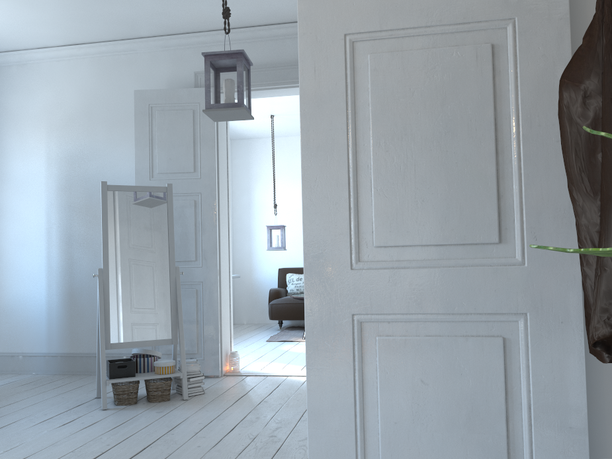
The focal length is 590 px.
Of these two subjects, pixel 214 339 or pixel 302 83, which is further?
pixel 214 339

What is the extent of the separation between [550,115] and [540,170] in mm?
134

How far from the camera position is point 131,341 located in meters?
3.93

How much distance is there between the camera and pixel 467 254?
1.44 m

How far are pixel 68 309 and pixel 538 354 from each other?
4.48 metres

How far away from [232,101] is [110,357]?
283 cm

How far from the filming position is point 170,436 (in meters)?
3.09

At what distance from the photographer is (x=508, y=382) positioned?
55.5 inches

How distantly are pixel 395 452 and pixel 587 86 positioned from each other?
94 centimetres

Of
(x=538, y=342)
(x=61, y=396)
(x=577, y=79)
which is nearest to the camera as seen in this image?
(x=577, y=79)

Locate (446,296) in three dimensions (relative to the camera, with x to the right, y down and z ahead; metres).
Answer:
(0.34, 0.16, 1.44)

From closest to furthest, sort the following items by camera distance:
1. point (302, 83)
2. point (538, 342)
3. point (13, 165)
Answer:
point (538, 342) < point (302, 83) < point (13, 165)

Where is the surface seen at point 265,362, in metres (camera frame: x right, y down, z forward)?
(-0.37, 1.22, 5.33)

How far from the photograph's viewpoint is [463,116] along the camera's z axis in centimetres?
145

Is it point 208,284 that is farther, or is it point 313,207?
point 208,284

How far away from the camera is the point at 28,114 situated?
204 inches

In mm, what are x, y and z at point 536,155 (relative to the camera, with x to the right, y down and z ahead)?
(553, -177, 1416)

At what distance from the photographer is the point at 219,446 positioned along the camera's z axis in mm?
2895

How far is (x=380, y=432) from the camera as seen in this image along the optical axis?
1.45 m

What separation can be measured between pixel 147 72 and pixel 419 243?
414cm

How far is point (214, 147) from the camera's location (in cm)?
476

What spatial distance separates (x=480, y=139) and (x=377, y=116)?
0.26 m
